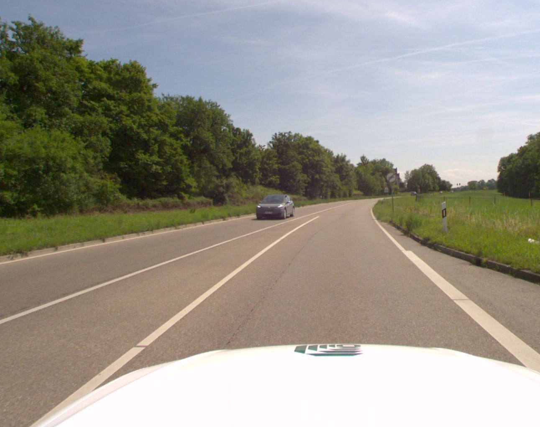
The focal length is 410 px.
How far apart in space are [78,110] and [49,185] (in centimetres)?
1276

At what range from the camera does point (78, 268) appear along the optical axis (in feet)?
30.8

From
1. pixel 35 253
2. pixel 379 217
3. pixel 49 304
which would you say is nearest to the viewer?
pixel 49 304

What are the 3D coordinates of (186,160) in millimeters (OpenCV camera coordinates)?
(-6623, -4399, 34640)

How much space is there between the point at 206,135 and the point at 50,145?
1706 cm

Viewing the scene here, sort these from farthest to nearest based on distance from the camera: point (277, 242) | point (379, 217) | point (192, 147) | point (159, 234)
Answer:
point (192, 147), point (379, 217), point (159, 234), point (277, 242)

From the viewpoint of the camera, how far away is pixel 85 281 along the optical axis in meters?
7.82

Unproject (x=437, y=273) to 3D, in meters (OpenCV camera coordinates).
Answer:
(3.23, 1.12, 7.46)

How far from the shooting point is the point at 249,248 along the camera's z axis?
38.8 feet

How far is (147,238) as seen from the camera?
15351mm

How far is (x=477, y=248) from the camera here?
335 inches

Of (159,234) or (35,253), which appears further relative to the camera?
(159,234)

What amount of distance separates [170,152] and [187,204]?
15.4 feet

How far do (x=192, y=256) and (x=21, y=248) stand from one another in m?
4.28

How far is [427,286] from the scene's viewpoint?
6489 millimetres

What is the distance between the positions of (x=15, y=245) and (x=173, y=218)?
1006cm

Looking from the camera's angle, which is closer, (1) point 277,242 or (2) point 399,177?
(1) point 277,242

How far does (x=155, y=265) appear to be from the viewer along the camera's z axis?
9530 millimetres

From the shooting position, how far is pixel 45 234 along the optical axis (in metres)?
14.0

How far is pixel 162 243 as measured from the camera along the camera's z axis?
44.6ft

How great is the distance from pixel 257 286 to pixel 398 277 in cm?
257

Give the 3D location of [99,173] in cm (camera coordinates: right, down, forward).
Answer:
(-1063, -261, 2750)
